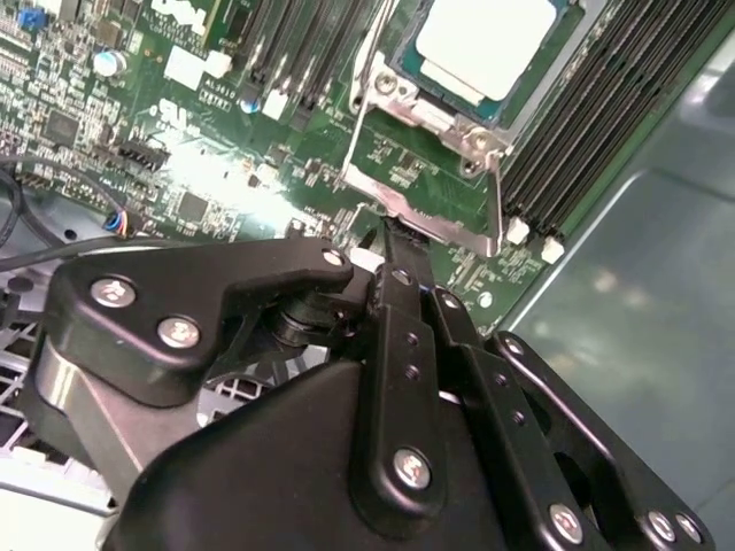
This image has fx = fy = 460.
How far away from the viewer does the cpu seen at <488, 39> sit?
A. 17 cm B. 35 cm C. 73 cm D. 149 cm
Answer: A
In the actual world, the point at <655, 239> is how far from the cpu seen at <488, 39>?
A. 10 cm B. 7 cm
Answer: A
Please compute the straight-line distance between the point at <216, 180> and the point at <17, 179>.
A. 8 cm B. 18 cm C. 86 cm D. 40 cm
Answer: A
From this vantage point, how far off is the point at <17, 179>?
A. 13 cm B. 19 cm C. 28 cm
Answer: B
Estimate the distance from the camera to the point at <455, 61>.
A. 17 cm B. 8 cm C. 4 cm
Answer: A
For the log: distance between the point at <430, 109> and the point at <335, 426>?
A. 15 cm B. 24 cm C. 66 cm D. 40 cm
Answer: A
